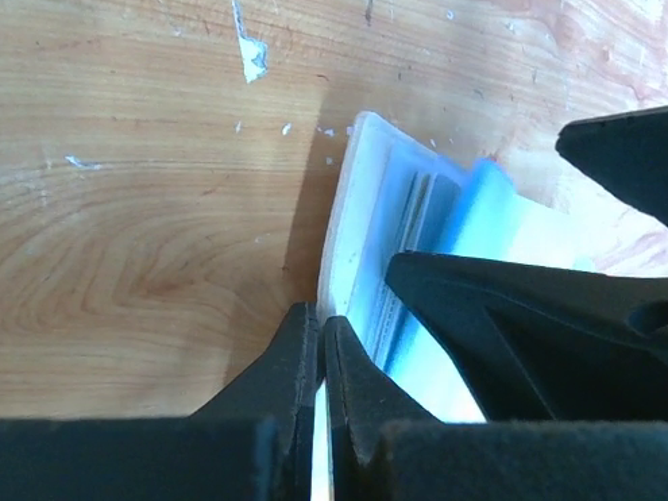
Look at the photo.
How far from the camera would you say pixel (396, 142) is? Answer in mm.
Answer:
162 mm
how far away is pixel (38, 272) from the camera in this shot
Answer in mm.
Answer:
112 mm
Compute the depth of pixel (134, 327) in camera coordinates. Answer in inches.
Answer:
5.1 in
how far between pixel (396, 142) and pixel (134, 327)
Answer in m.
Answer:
0.084 m
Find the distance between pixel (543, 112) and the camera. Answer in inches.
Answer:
9.7 in
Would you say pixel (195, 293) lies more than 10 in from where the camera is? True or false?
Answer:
false
